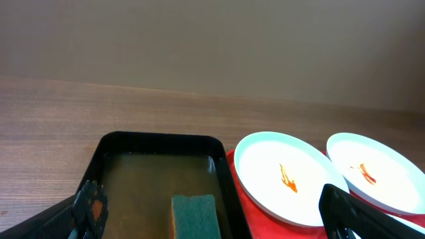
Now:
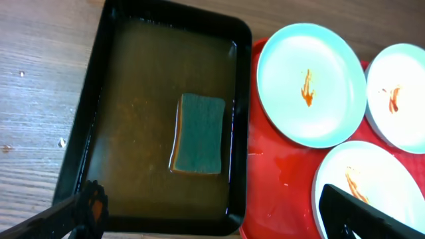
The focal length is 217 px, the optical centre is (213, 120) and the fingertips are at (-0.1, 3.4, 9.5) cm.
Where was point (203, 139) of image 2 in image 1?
[201, 235]
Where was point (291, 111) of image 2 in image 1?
[282, 199]
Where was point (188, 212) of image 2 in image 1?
out of view
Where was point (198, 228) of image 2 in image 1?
out of view
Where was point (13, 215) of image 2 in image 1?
out of view
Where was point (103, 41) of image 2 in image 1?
[95, 171]
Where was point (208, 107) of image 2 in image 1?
[199, 204]
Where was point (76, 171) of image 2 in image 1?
out of view
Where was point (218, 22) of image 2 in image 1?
[194, 142]
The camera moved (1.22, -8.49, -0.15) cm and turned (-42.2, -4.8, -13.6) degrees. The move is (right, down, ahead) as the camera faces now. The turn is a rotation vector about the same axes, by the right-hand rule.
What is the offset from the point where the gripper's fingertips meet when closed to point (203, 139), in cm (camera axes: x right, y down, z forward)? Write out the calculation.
Same point in image 1: (201, 235)
Lens distortion: small
With the camera's turn undone = (201, 235) rotated by (42.2, 4.8, 13.6) degrees = (214, 63)
Disparity in y = 63 - 139 = -76 px
Pixels from centre = 63 - 120 = -57 px
Depth = (focal length * move down - pixels from centre * move ahead) / disparity = (217 * (-8.49) - (-57) * (-0.15)) / (-76) = (-1842.33 - 8.55) / (-76) = -1850.88 / (-76) = 24.4 cm
Right of the camera = (x - centre x) * depth / focal length = (203 - 213) * 24.4 / 217 = -1.1 cm
Down from the camera = (y - centre y) * depth / focal length = (139 - 120) * 24.4 / 217 = 2.1 cm
From the fingertips = (right, down, depth) - fingertips = (-1.1, 2.1, 24.4) - (-0.1, 3.4, 9.5) = (-1.0, -1.3, 14.9) cm
Would the fingertips close on that exact spot? no
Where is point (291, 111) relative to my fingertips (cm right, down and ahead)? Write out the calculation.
Same point in image 1: (282, 199)
Lens distortion: small
With the camera's turn undone = (282, 199) rotated by (42.2, 4.8, 13.6) degrees = (301, 50)
Disparity in y = 50 - 111 = -61 px
Pixels from centre = 50 - 120 = -70 px
Depth = (focal length * move down - pixels from centre * move ahead) / disparity = (217 * (-8.49) - (-70) * (-0.15)) / (-61) = (-1842.33 - 10.5) / (-61) = -1852.83 / (-61) = 30.4 cm
Right of the camera = (x - centre x) * depth / focal length = (291 - 213) * 30.4 / 217 = 10.9 cm
Down from the camera = (y - centre y) * depth / focal length = (111 - 120) * 30.4 / 217 = -1.3 cm
From the fingertips = (right, down, depth) - fingertips = (10.9, -1.3, 30.4) - (-0.1, 3.4, 9.5) = (11.0, -4.7, 20.9) cm
Would the fingertips close on that exact spot? no
